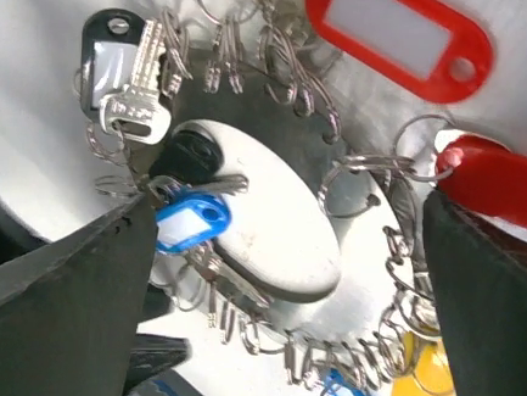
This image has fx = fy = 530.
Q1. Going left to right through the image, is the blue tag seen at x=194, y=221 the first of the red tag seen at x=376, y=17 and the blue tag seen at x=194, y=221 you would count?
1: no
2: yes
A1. 2

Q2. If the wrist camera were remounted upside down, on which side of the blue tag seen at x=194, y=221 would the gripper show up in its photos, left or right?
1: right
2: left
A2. 2

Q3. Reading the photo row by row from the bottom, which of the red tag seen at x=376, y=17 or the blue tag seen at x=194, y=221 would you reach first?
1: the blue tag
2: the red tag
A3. 1

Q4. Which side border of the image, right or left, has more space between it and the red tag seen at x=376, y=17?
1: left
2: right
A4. 1

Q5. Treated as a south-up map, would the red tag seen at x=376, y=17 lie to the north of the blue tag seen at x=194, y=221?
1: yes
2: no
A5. 2

